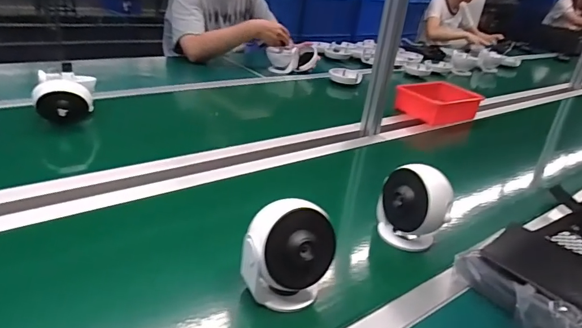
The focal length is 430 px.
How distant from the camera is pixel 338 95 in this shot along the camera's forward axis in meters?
1.590

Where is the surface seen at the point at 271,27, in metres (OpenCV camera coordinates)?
(-0.069, -0.488, 1.542)

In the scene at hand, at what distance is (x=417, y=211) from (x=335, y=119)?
0.956 metres

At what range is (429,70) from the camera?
1836mm

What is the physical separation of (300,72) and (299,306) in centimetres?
117.1

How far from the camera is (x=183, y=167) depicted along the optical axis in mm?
953

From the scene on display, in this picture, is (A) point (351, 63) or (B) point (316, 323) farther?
(A) point (351, 63)

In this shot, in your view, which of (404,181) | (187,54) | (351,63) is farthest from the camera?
(351,63)

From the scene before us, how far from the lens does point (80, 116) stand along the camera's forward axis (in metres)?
0.979

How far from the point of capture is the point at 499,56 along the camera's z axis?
2.100 m

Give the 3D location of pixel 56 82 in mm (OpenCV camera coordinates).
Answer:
(-514, -179, 948)

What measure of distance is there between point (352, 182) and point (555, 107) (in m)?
1.397

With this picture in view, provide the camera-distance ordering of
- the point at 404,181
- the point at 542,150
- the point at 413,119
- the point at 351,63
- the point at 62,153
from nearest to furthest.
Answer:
the point at 404,181, the point at 62,153, the point at 413,119, the point at 351,63, the point at 542,150

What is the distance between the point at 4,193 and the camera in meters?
0.731

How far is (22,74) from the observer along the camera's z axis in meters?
1.476

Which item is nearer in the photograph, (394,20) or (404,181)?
(404,181)

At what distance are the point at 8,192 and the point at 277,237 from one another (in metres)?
0.512

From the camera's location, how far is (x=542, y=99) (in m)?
2.014

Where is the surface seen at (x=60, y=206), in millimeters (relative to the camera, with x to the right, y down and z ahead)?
(-409, 76, 768)

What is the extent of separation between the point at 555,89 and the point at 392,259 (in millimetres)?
1719

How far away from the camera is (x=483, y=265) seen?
610 mm

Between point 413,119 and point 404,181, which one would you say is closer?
point 404,181

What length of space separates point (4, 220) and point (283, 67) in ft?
3.488
